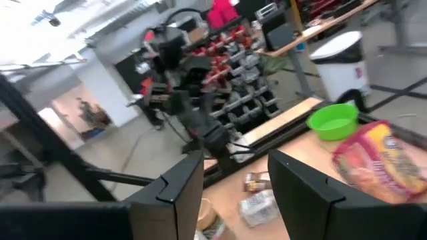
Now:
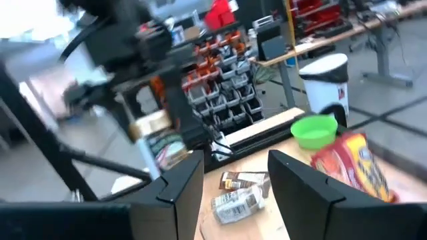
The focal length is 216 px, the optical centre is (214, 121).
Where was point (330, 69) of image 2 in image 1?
[343, 49]
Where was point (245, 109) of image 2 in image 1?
[260, 103]
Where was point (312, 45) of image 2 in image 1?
[321, 26]
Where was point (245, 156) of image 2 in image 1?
[265, 155]
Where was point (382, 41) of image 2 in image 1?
[397, 9]
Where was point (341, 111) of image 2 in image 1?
[360, 96]
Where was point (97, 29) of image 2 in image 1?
moved
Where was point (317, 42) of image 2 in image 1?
[326, 23]
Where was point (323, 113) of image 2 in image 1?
[340, 102]
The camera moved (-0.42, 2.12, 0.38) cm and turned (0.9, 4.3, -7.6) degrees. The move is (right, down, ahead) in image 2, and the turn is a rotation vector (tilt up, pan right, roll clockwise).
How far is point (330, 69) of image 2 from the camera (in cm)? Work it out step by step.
Same point in image 1: (343, 49)
Lens distortion: small
Without the rotation = (343, 49) rotated by (-0.9, -4.3, 7.6) degrees = (329, 71)
Parallax in y = 71 - 69 = 2 px, too small to triangulate
Depth by eye ≈ 190.0 cm
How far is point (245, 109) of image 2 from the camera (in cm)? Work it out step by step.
Same point in image 1: (260, 103)
Lens distortion: small
Without the rotation = (260, 103) rotated by (-0.9, -4.3, 7.6) degrees = (245, 112)
Parallax in y = 112 - 109 = 3 px, too small to triangulate
Depth by eye ≈ 233.2 cm
